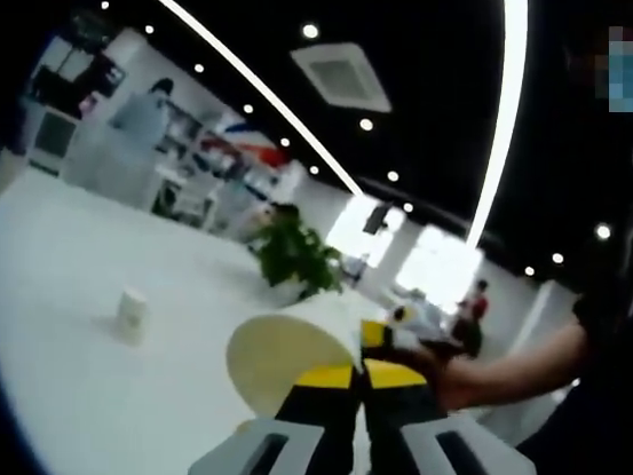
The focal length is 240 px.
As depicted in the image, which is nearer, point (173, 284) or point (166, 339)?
point (166, 339)

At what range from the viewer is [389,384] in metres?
0.082

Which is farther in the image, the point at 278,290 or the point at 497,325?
the point at 497,325

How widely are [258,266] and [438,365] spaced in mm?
1063

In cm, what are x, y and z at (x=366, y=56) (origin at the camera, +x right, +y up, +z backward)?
(34.6, 154.2, -161.5)

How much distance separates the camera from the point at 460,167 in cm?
307.2

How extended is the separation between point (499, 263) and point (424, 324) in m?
5.511

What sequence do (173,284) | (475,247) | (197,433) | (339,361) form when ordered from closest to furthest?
(339,361) < (197,433) < (173,284) < (475,247)

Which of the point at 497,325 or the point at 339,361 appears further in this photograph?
the point at 497,325

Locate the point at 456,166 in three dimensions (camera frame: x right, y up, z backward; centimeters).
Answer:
(204.6, 112.0, -312.6)

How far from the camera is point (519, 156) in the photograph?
2032 millimetres

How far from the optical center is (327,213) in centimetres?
621.0

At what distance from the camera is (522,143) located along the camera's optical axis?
1834 mm

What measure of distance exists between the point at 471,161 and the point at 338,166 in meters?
3.090

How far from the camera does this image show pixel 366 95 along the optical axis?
216.8 cm

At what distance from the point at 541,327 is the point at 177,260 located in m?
5.307

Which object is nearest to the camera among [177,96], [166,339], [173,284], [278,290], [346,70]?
[166,339]

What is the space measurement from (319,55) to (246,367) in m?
2.543

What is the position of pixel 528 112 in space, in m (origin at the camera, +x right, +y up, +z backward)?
(1.947, 1.301, -1.447)

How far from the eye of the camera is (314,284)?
873 millimetres

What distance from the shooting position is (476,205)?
368.6cm

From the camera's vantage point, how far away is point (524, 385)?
8.46 inches

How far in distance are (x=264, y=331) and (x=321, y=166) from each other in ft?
21.743
